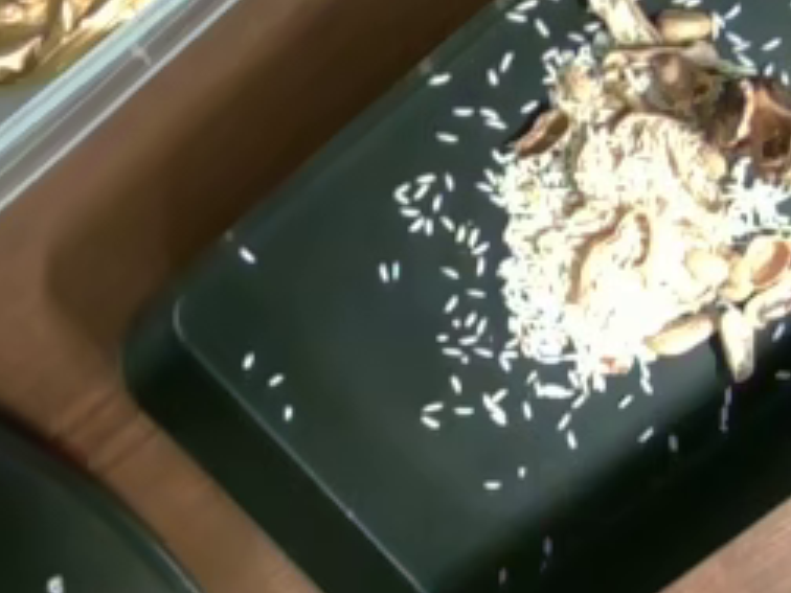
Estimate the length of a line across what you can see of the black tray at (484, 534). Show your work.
Actual size: about 19.0 cm
Edges: (434, 55), (779, 498)
Apparent size = sqrt((779 - 434)^2 + (498 - 55)^2) = 561 px
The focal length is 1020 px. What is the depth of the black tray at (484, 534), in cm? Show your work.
Distance from the camera = focal length * actual size / apparent size = 1020 * 19.0 / 561 = 34.5 cm
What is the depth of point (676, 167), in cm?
34.3
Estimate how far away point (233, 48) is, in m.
0.350
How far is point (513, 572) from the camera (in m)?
0.384
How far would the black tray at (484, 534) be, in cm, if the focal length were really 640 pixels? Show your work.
Distance from the camera = focal length * actual size / apparent size = 640 * 19.0 / 561 = 21.7 cm
